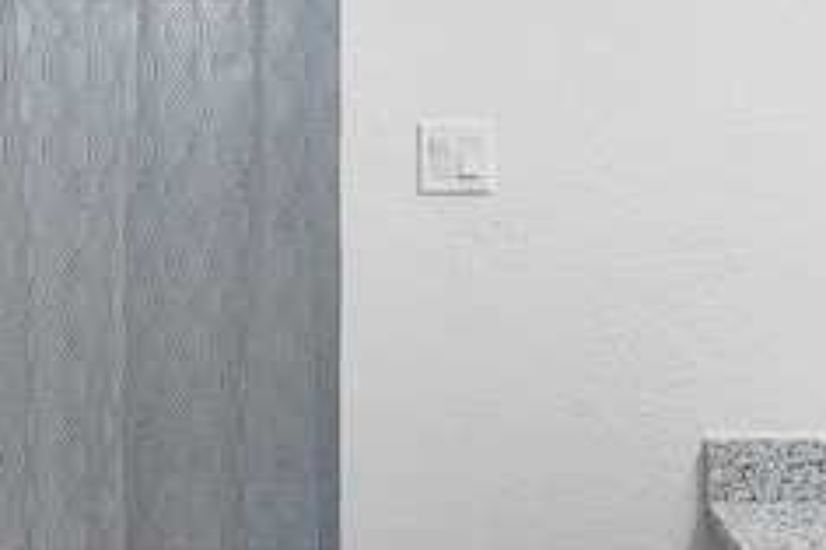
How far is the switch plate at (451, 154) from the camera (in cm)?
182.3
